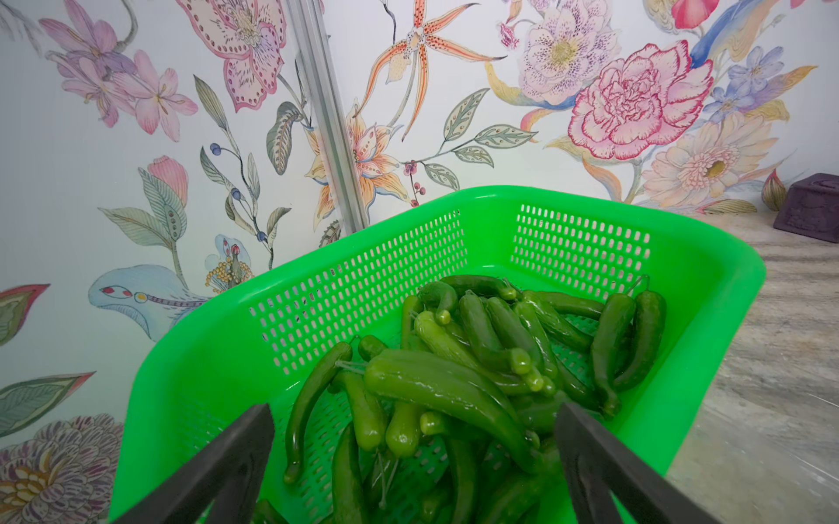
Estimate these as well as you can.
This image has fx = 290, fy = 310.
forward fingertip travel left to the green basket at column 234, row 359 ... 4 inches
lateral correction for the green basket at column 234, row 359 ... left
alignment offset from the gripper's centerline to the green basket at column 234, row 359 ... left by 6 inches, down by 3 inches
